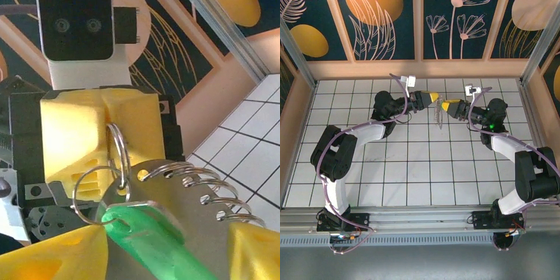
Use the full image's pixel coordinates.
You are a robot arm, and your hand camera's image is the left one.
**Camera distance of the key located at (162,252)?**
0.094 meters

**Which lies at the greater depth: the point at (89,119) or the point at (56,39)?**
The point at (56,39)

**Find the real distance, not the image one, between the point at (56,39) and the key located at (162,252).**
0.134 meters

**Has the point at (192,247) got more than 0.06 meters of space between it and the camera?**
Yes

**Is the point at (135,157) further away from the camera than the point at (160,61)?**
No

